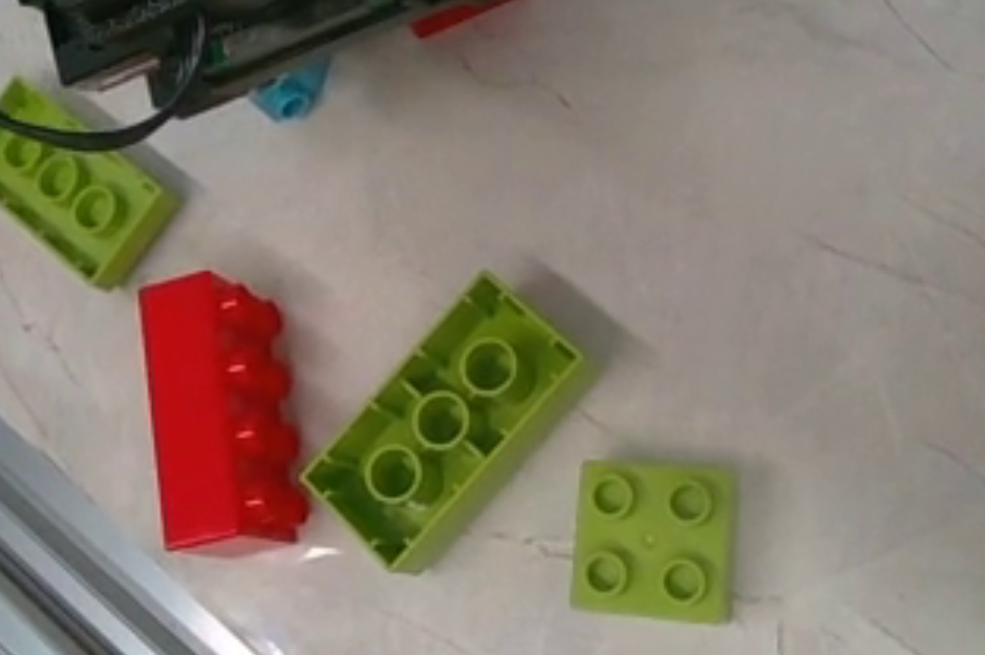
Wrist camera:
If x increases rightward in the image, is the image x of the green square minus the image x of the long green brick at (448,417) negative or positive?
Positive
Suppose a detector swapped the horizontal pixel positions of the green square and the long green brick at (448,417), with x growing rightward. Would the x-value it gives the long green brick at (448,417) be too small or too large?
Too large
